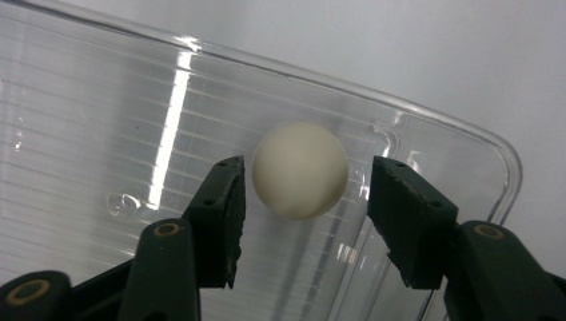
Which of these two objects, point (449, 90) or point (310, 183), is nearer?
point (310, 183)

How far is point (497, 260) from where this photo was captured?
2.25 inches

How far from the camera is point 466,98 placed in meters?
0.136

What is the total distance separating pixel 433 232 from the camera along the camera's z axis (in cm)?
7.1

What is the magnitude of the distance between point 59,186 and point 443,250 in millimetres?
176

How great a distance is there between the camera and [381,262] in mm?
154

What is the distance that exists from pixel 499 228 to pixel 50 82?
0.188 m

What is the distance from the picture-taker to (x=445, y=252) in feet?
0.235

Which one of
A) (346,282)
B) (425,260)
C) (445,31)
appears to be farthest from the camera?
(346,282)

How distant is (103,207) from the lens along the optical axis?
0.152 meters

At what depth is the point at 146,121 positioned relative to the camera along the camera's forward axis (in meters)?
0.142

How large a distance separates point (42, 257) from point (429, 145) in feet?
0.706

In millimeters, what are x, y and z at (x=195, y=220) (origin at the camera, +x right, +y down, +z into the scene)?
(-21, 14, 69)

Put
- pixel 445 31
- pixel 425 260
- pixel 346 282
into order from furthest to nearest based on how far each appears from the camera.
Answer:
pixel 346 282 → pixel 445 31 → pixel 425 260

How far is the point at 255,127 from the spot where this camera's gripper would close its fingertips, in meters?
0.043

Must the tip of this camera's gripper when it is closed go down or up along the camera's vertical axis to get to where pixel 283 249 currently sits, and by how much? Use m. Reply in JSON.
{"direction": "down", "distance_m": 0.041}

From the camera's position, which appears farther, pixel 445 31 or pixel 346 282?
pixel 346 282

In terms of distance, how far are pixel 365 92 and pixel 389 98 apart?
0.012m

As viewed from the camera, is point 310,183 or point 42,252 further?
point 42,252

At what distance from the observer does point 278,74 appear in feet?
0.447

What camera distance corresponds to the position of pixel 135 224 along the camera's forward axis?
0.153 m

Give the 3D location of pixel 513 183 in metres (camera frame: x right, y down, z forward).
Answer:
(0.116, 0.012, 0.143)

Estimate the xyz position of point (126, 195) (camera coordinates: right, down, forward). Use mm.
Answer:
(-81, 19, 150)

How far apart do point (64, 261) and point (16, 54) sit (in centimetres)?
11.0

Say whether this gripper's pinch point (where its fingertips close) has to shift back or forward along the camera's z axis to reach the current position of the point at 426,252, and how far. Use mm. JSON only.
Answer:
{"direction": "back", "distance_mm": 40}

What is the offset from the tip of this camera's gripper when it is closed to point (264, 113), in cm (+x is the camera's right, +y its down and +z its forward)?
(-1.9, -2.9, 2.7)

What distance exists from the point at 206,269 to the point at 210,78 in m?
0.095
